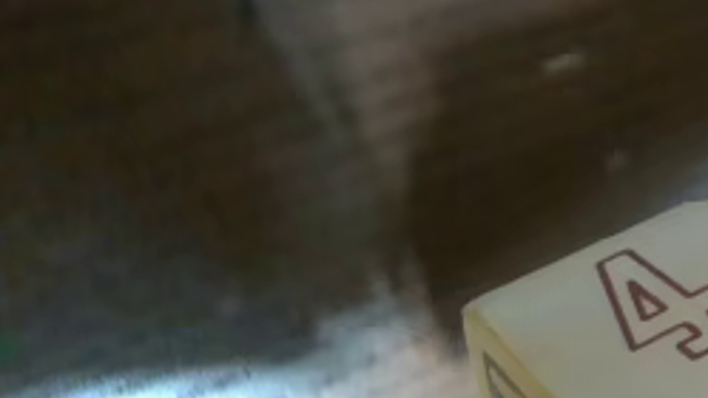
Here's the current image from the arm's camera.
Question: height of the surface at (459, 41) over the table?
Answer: Around 0.0 centimeters.

